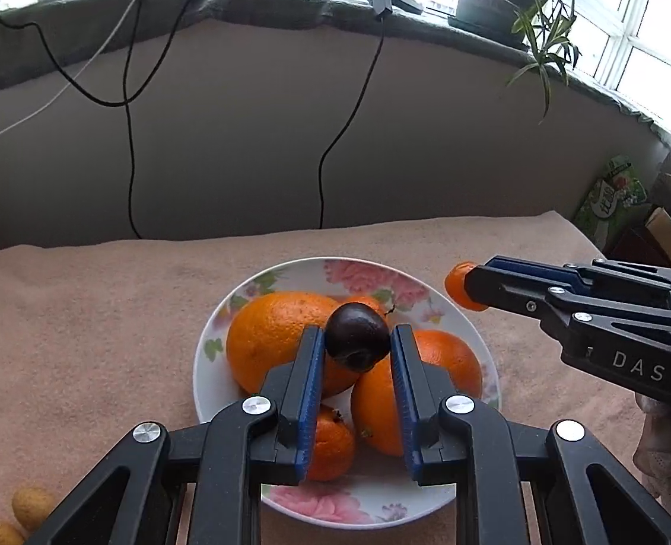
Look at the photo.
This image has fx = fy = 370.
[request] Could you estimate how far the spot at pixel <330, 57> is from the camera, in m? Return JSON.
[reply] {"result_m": 0.343}
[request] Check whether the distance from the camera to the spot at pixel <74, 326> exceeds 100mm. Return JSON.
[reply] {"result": true}
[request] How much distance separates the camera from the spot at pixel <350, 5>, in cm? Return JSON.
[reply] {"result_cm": 31.2}
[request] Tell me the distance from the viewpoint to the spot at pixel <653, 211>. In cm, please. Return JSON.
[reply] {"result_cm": 61.3}
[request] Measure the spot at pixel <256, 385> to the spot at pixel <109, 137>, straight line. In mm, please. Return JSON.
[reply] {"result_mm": 319}
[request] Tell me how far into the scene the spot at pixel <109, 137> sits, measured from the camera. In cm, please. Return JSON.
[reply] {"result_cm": 31.6}
